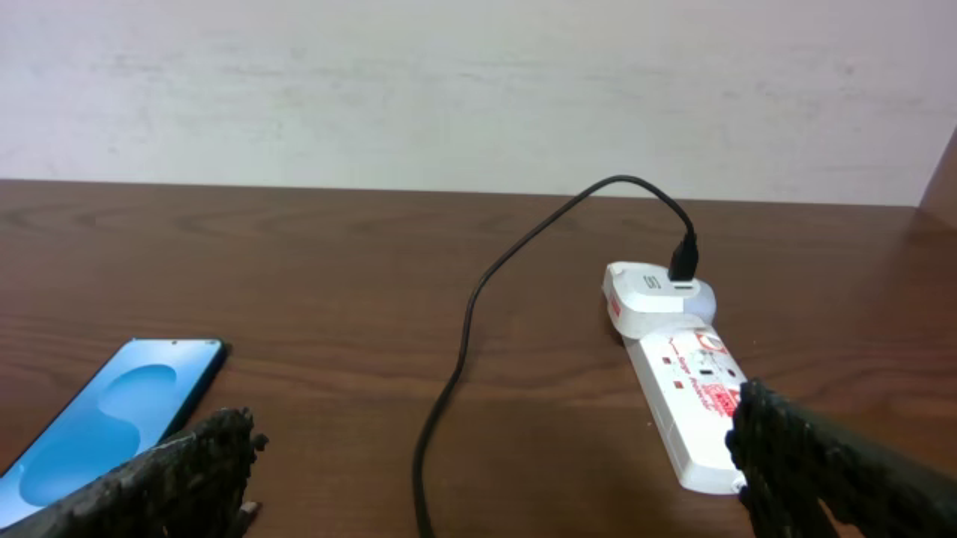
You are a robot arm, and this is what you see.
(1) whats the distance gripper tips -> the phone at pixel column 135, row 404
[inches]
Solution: It's 11.7 inches.
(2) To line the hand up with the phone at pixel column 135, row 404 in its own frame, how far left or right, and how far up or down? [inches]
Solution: Move the gripper 8.3 inches left and 5.1 inches down.
